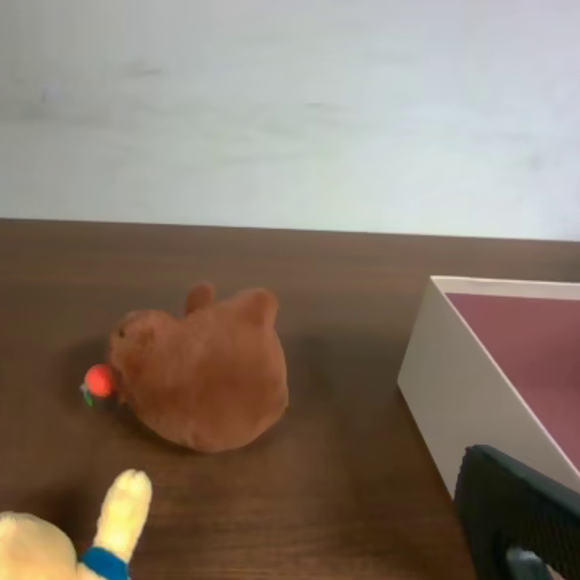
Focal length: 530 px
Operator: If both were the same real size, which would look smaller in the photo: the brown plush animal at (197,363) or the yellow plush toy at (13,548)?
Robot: the brown plush animal
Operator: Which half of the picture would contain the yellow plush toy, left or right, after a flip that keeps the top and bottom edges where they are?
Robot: right
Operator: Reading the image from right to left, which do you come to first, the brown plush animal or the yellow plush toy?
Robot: the brown plush animal
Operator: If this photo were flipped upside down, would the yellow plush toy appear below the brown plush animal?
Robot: no
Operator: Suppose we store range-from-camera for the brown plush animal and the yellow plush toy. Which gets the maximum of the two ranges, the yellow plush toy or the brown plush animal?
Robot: the brown plush animal
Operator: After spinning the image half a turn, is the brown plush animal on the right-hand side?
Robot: yes
